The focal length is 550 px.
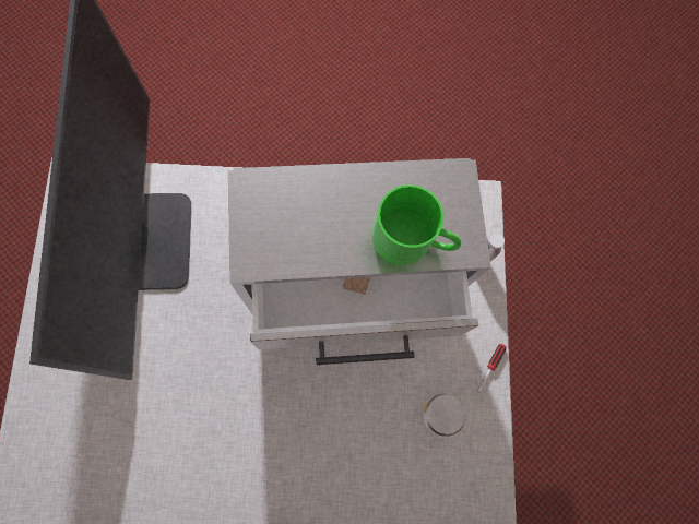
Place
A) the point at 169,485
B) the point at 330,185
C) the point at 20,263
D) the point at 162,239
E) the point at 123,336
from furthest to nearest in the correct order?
the point at 20,263
the point at 162,239
the point at 169,485
the point at 123,336
the point at 330,185

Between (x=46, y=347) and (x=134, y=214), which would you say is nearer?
(x=46, y=347)

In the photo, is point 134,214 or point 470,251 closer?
point 470,251

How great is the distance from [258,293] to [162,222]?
0.492m

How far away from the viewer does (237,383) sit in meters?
1.155

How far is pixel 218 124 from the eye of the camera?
2.253 metres

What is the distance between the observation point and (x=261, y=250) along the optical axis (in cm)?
80.7

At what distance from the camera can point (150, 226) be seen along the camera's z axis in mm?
1223

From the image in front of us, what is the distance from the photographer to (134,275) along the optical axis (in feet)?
3.594

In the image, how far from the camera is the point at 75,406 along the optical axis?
3.699 ft

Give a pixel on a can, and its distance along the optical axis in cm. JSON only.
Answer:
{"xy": [443, 414], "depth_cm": 112.6}

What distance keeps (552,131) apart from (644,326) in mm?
875

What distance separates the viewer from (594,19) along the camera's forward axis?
2484 millimetres

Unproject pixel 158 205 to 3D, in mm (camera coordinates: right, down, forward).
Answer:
(-425, -125, 1236)

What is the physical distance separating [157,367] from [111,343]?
20.5 cm

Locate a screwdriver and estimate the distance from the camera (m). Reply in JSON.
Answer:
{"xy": [493, 364], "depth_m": 1.173}

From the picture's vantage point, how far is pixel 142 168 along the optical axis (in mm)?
1159

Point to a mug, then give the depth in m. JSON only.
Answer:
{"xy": [410, 225], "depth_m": 0.824}

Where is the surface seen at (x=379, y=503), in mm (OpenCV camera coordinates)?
(60, 485, 1108)

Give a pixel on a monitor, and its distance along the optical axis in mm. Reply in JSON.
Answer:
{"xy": [102, 211], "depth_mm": 936}

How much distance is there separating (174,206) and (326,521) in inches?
29.02
